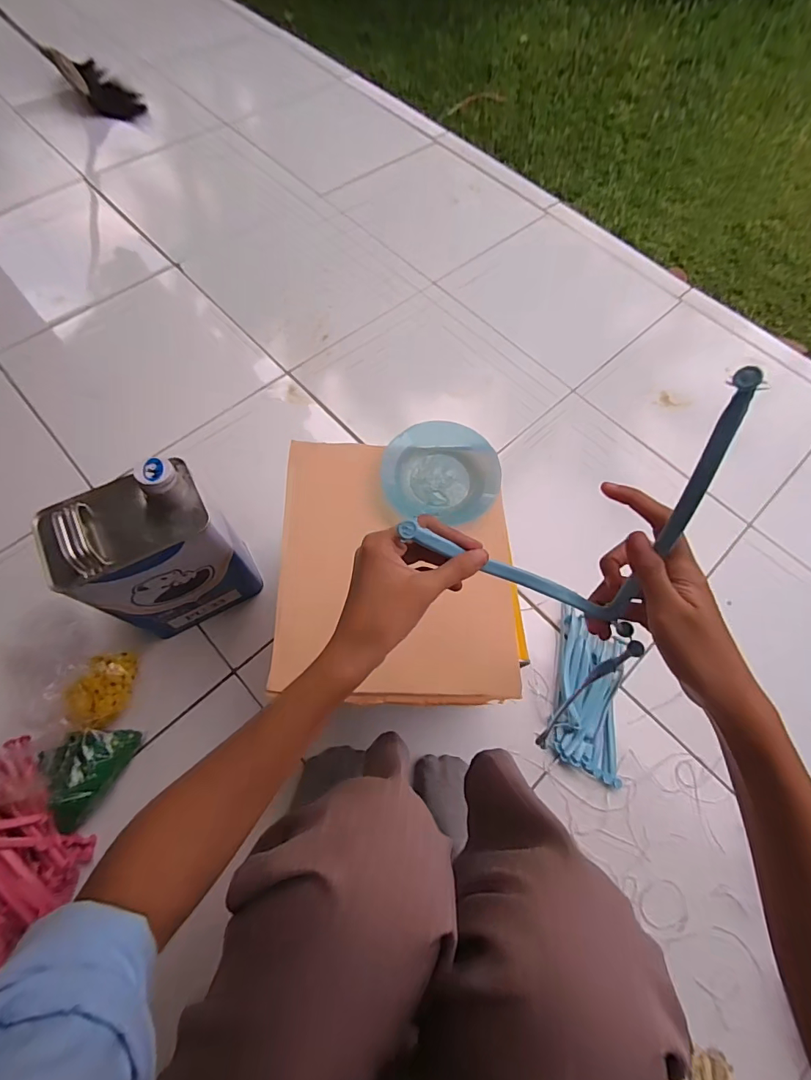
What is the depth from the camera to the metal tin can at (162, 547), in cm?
58.7
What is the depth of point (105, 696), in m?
0.593
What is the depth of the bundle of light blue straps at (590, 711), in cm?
65.8
